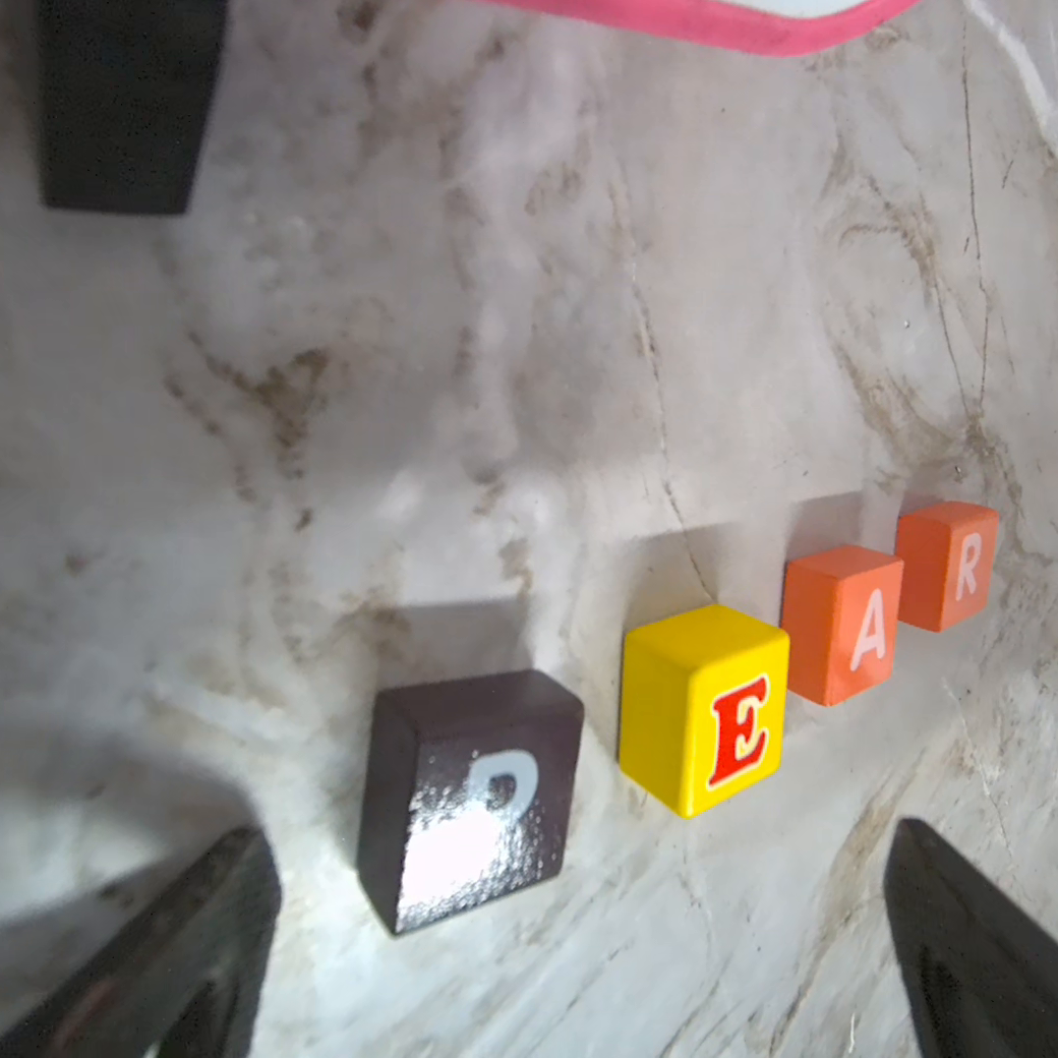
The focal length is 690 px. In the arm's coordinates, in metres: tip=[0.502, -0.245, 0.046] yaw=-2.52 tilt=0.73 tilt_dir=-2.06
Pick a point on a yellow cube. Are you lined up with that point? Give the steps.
Yellow cube: pixel (702, 720)
Spot straight below the gripper: (524, 810)
Offset right in the image ≈ 0.035 m
Offset up in the image ≈ 0.004 m
Image right, in the arm's axes = (cos(yaw), sin(yaw)) = (cos(-2.52), sin(-2.52)) = (-0.813, -0.582)
Image up, in the arm's axes = (-sin(yaw), cos(yaw)) = (0.582, -0.813)
Move = offset right × image right + offset up × image up = 0.035 × (-0.813, -0.582) + 0.004 × (0.582, -0.813) = (-0.026, -0.024) m
New position = tip + move = (0.502, -0.245) + (-0.026, -0.024) = (0.476, -0.269) m
Length of the move = √((-0.026)² + (-0.024)²) = 0.035 m
Lined up (within 0.02 m)? 0.035 ≥ 0.02, so no
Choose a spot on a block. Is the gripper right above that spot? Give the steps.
Block: pixel (471, 763)
Spot straight below the gripper: (524, 810)
Offset right in the image ≈ -0.009 m
Offset up in the image ≈ 0.011 m
Image right, in the arm's axes = (cos(yaw), sin(yaw)) = (cos(-2.52), sin(-2.52)) = (-0.813, -0.582)
Image up, in the arm's axes = (-sin(yaw), cos(yaw)) = (0.582, -0.813)
Move = offset right × image right + offset up × image up = -0.009 × (-0.813, -0.582) + 0.011 × (0.582, -0.813) = (0.014, -0.004) m
New position = tip + move = (0.502, -0.245) + (0.014, -0.004) = (0.516, -0.249) m
Length of the move = √(0.014² + (-0.004)²) = 0.015 m
Lined up (within 0.02 m)? 0.015 < 0.02, so yes
